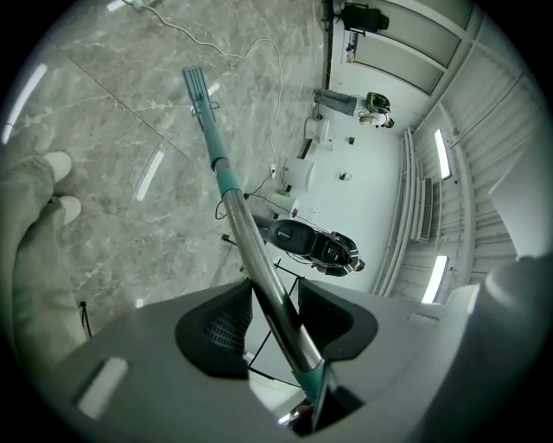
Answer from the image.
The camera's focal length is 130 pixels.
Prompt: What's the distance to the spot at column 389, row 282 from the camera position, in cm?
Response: 194.8 centimetres

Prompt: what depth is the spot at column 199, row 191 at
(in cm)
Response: 78.7 centimetres

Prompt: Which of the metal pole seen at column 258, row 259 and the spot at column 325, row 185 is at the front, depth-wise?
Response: the metal pole seen at column 258, row 259

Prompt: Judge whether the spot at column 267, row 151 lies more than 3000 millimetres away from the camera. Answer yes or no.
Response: no

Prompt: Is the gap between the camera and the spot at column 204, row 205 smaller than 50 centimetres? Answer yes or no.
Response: no

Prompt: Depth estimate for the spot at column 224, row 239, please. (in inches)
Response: 49.2 inches

